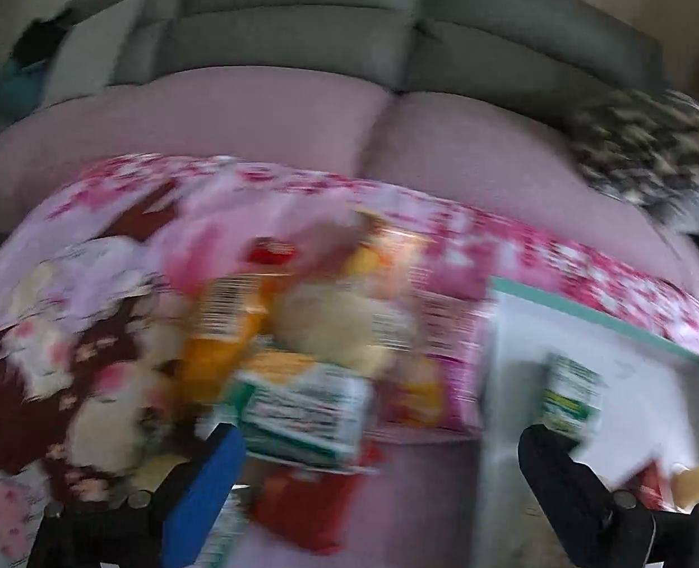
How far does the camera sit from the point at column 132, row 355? approximately 20.3 cm
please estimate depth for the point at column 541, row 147 approximately 53.3 cm
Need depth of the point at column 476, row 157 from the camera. approximately 46.6 cm
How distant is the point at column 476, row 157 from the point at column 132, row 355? approximately 48.8 cm
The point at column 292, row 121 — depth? approximately 51.7 cm
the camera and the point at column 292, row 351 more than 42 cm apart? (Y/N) N
